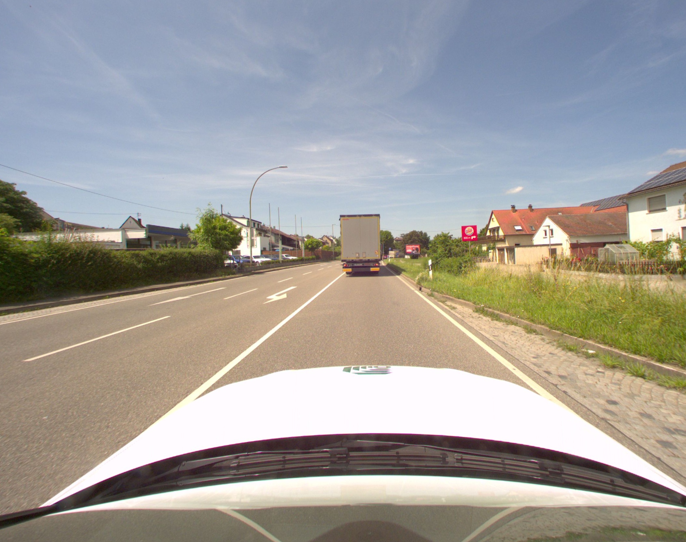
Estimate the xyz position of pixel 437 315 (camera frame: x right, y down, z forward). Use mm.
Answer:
(2304, 1054, 7121)

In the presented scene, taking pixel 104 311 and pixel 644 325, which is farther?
pixel 104 311

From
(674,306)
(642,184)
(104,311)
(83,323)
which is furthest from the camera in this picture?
(642,184)

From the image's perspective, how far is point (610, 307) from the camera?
5.09 meters

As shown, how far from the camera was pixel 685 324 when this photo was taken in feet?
13.2

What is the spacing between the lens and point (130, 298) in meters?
12.5

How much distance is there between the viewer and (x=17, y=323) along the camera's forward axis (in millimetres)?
7943

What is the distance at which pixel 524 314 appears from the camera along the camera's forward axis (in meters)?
6.08

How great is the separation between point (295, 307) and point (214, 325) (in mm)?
2463

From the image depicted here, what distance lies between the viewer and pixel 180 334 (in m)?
6.08

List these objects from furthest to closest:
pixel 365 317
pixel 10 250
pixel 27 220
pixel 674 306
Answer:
pixel 27 220 > pixel 10 250 > pixel 365 317 > pixel 674 306

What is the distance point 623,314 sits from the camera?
15.8 ft

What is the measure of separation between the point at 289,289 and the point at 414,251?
66449 mm

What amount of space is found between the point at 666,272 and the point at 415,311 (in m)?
5.14

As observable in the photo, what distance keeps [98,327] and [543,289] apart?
35.8 ft

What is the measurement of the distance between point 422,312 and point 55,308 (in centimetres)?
1191

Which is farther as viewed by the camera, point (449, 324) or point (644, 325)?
point (449, 324)

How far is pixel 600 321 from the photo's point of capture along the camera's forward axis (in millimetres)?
4972

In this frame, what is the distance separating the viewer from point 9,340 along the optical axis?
246 inches

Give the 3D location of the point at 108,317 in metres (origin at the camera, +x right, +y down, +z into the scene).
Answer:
(-6.15, 1.18, 8.34)

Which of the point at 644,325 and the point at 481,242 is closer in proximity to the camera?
the point at 644,325

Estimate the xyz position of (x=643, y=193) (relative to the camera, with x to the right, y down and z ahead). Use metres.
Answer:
(26.22, -6.68, 23.68)

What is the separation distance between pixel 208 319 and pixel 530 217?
57.3m
